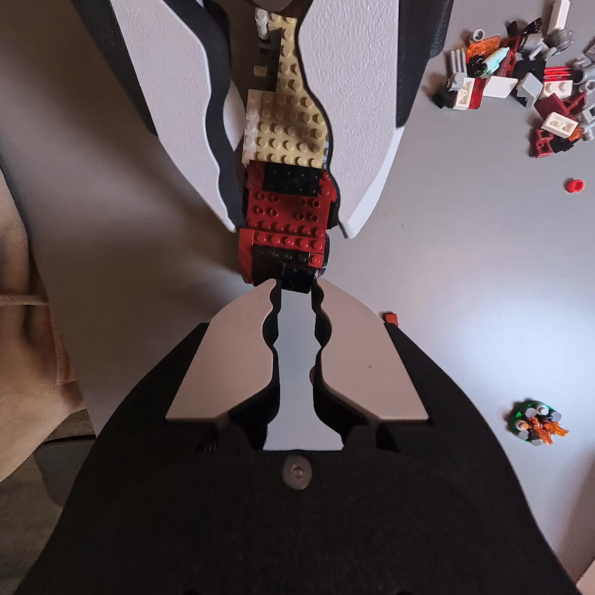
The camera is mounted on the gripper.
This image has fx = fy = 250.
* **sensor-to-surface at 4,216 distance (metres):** 0.166
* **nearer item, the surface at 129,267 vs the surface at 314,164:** surface at 314,164
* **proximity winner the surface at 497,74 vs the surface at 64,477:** surface at 497,74
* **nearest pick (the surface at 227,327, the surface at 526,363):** surface at 227,327
